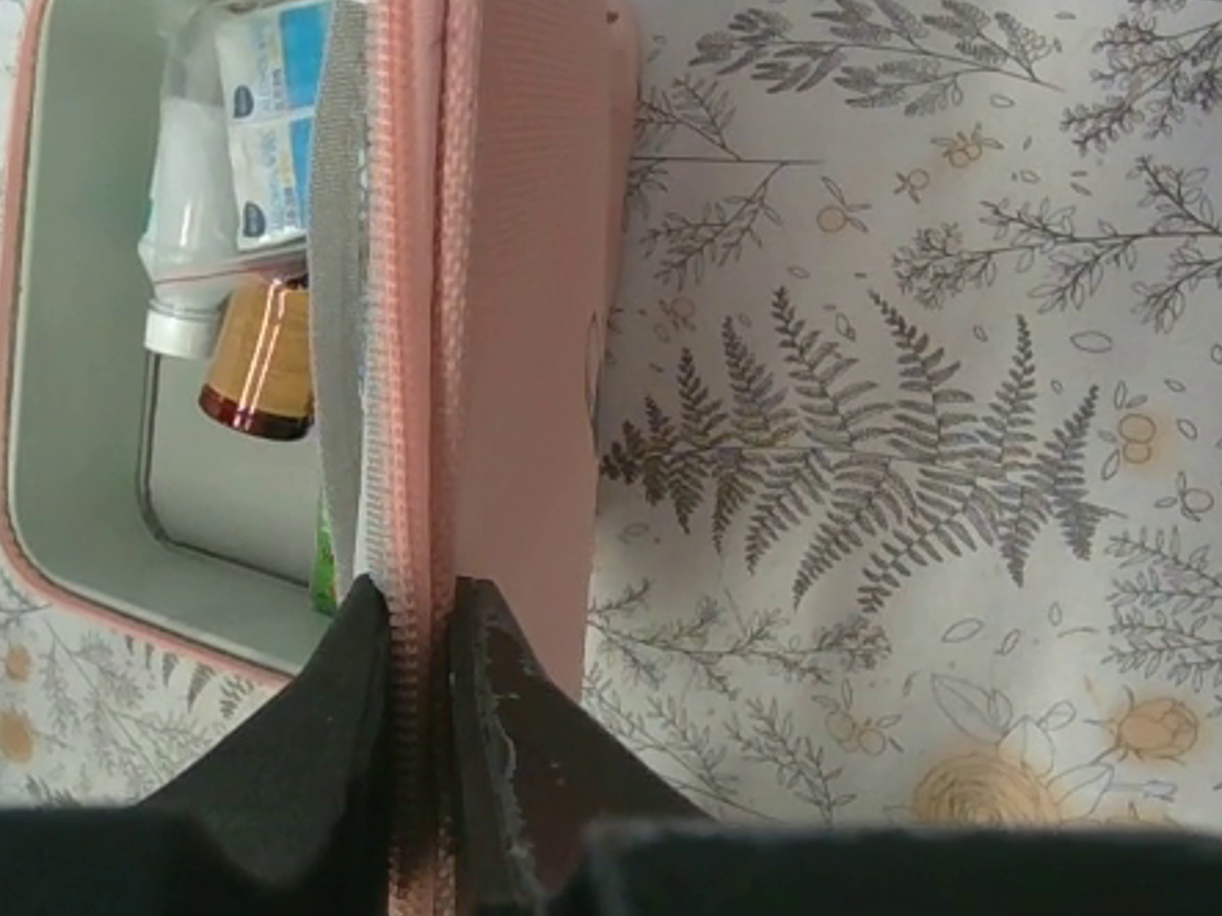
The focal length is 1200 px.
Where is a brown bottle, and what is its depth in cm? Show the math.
Pixel: (257, 379)
Endpoints: (256, 280), (256, 434)
Size in pixels = 434 - 280 = 154 px
Actual size ~ 5.8 cm
Distance = focal length * actual size / size in pixels = 1200 * 5.8 / 154 = 45.2 cm
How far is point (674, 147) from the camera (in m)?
0.400
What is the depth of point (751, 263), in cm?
38.7
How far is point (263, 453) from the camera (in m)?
0.509
